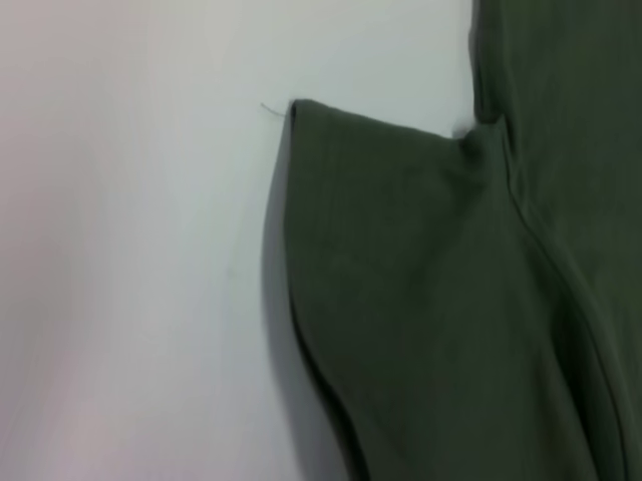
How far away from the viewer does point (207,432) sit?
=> 181 mm
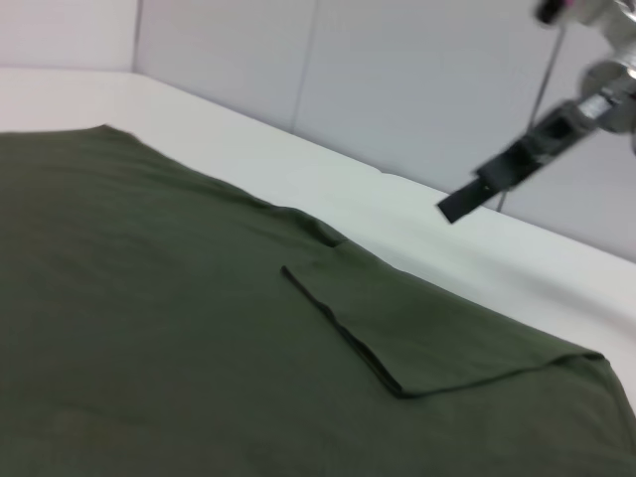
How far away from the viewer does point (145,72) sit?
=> 1211 mm
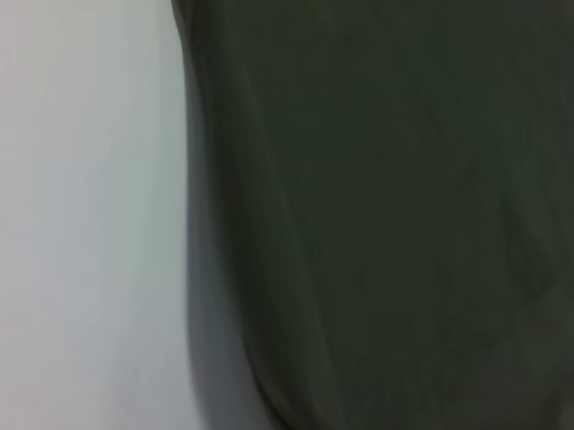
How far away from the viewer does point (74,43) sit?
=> 195 mm
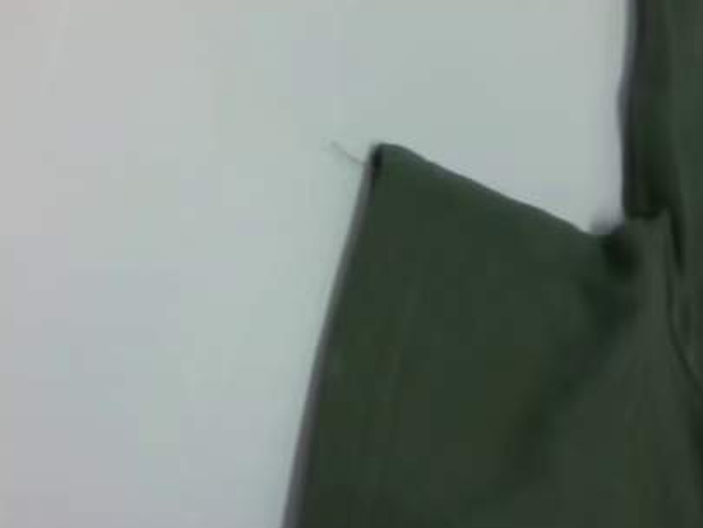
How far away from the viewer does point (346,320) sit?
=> 241 mm
